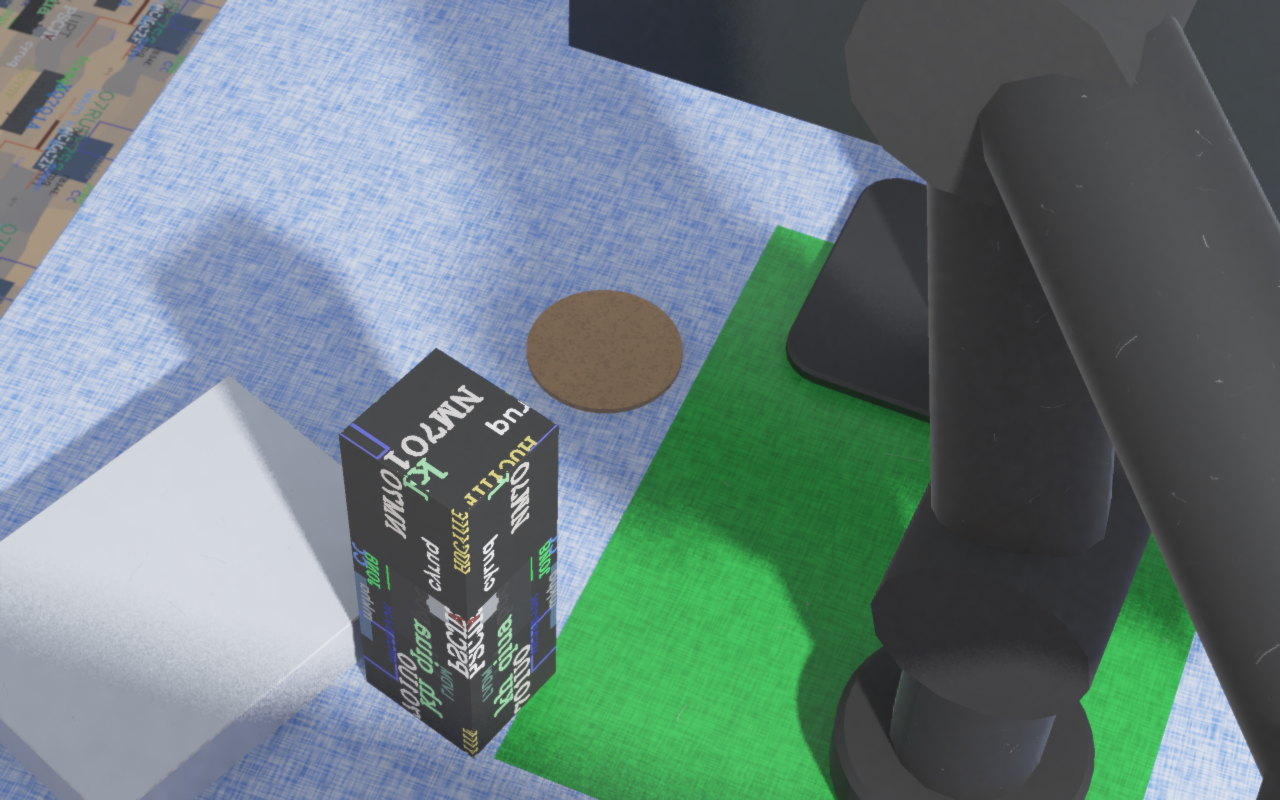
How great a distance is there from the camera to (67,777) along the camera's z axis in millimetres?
1024

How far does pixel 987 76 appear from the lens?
27.23 inches

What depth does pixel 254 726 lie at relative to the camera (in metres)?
1.066

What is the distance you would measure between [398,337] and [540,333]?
8.1cm

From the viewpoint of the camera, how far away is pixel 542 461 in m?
0.962

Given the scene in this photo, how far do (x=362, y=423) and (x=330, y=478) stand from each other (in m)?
0.194

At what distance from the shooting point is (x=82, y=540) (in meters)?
1.109

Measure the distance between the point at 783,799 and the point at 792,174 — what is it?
43.0 centimetres

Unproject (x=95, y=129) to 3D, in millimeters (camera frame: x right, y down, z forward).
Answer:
(-589, -292, 2380)

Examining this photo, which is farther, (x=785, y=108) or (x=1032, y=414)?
(x=785, y=108)

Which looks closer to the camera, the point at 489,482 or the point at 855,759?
the point at 489,482

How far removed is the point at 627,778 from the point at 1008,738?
195 mm

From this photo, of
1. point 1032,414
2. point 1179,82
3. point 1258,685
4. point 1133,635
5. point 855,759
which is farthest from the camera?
point 1133,635

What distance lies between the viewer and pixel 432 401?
0.961 meters

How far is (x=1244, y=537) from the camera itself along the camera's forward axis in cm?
62.7

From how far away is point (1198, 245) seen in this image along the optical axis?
0.651 meters

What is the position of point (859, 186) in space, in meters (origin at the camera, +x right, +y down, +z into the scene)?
(0.134, -0.130, 1.339)
